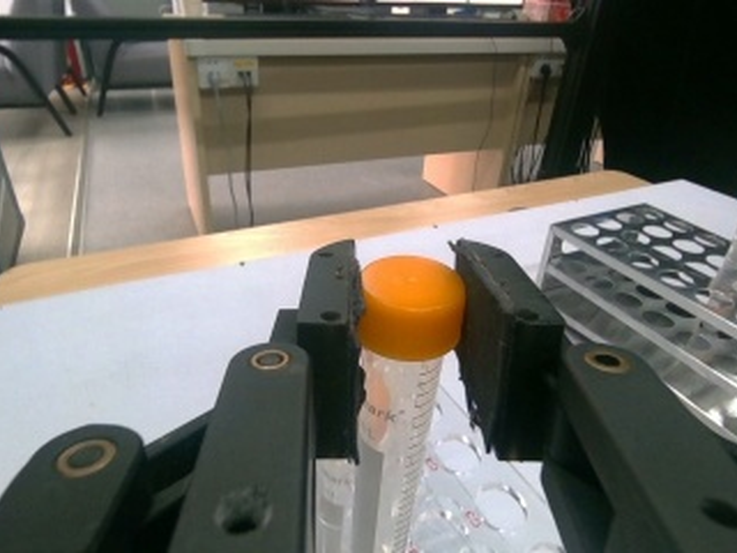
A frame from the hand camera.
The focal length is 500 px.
Estimate the distance from the camera to the spot at <97, 420>. Answer in a sentence.
The range from the camera to the spot at <97, 420> is 27.3 cm.
Camera distance of the spot at <470, 190>? Answer in a sentence.
From where the picture was taken, the spot at <470, 190> is about 207.2 cm away.
Judge whether the spot at <466, 217> lies more than 100 cm away from the camera.
nope
What is the distance between the camera and the spot at <282, 139>? Answer in a sentence.
The distance between the lens and the spot at <282, 139> is 157.3 cm.
Can you see whether the spot at <482, 144> or the spot at <67, 392> is farther from the camera? Answer in a sentence.
Seen from the camera, of the spot at <482, 144> and the spot at <67, 392> the further one is the spot at <482, 144>.
Taking 58 cm as the threshold, is the spot at <58, 355> beyond it from the camera?
nope
Straight-line distance, the spot at <282, 139> to the spot at <466, 217>? Answer in a sentence.
Measured in 3D, the distance from the spot at <282, 139> to the spot at <466, 217> is 113.1 cm.
